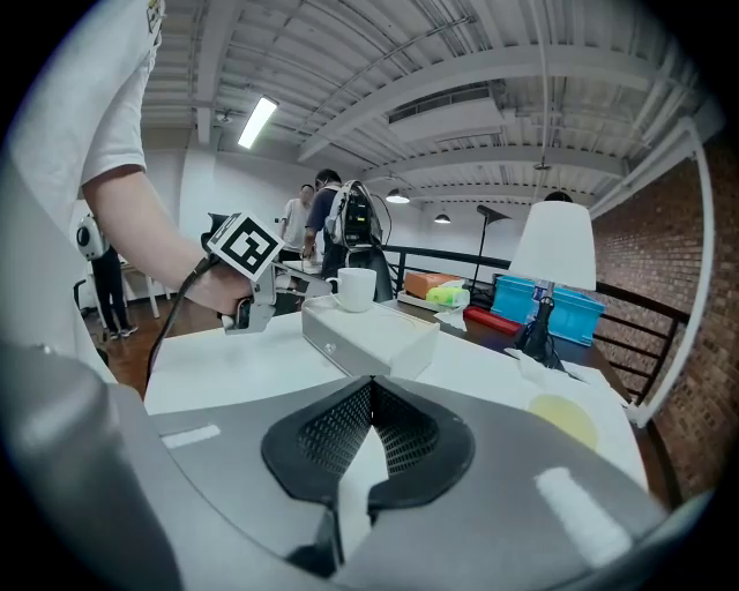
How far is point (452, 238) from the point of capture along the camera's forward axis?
5243mm

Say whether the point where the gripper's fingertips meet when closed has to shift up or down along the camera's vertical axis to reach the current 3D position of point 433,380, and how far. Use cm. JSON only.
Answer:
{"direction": "down", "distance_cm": 9.6}

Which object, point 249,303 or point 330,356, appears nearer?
point 249,303

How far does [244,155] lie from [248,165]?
0.781 feet

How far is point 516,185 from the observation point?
321.4cm

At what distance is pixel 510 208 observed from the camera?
3976mm

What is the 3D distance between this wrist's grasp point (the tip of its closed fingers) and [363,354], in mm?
130

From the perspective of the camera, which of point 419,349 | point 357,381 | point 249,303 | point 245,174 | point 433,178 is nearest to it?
point 357,381

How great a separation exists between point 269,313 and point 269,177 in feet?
13.096

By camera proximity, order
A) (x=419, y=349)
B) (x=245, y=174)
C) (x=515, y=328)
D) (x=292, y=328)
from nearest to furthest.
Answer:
(x=419, y=349), (x=292, y=328), (x=515, y=328), (x=245, y=174)

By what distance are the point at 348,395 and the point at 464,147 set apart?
4.039 meters

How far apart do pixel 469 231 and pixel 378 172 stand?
10.674 ft

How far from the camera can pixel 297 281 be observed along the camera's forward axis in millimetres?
251

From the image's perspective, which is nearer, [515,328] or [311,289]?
[311,289]

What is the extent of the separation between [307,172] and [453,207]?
445.5 cm

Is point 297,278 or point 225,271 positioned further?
point 297,278

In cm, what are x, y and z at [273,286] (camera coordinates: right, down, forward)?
(-13.1, -0.7, 21.4)

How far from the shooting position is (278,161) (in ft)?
9.231

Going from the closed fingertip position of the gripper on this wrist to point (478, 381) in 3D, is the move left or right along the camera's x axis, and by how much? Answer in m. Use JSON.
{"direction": "right", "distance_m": 0.195}

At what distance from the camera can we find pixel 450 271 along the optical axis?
4627 mm

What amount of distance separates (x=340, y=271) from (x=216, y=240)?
21.5cm

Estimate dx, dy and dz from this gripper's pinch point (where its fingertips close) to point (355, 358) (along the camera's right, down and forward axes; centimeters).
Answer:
(-1.7, 4.4, 13.9)

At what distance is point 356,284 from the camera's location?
12.74 inches

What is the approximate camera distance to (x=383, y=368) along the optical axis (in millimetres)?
208

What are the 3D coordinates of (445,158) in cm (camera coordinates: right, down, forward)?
(144.7, -261.5, 278.5)

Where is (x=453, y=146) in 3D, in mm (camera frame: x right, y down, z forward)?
(1533, -2735, 2525)

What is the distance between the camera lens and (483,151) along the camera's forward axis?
2.294 m
